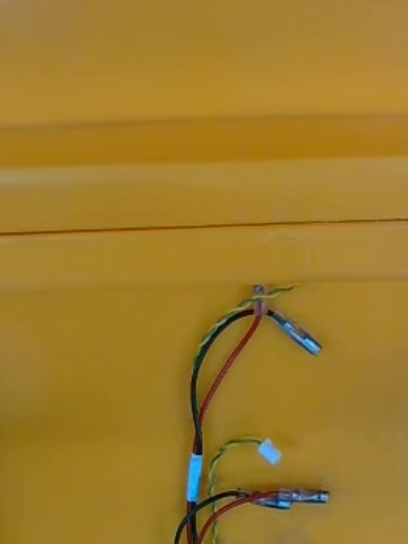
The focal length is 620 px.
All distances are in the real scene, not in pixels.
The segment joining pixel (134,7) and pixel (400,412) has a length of 6.7in.
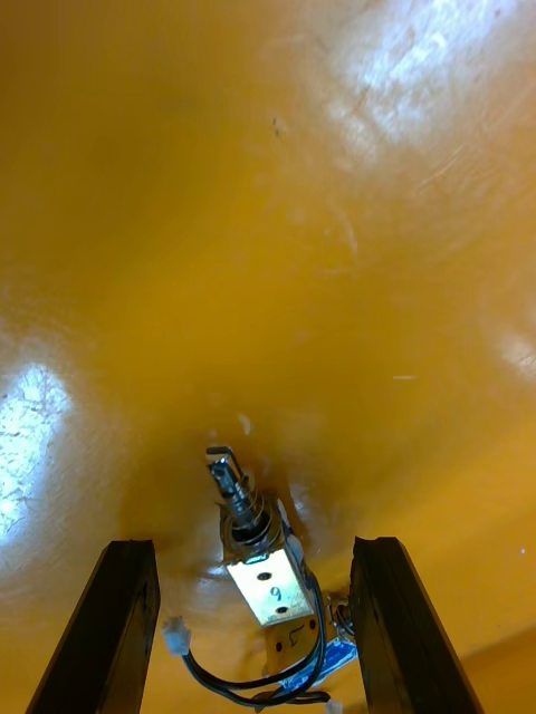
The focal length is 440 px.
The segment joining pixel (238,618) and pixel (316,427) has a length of 3.2in.
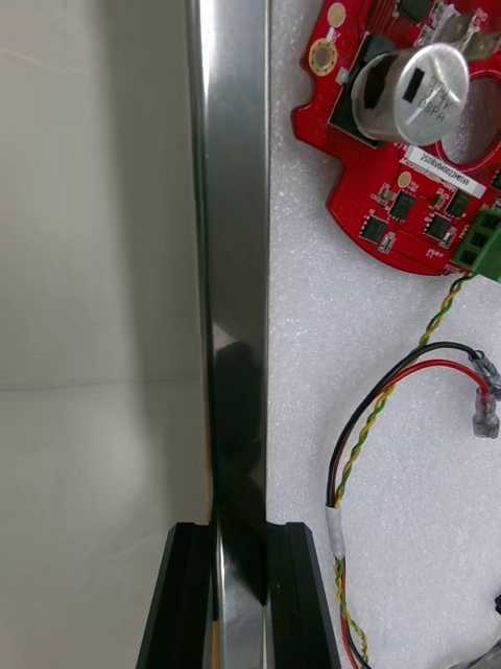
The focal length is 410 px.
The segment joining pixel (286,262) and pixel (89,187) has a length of 2.3in.
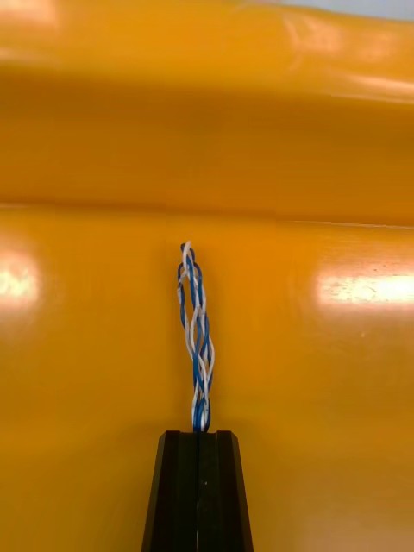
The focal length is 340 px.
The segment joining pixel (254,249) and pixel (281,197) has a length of 0.9in.
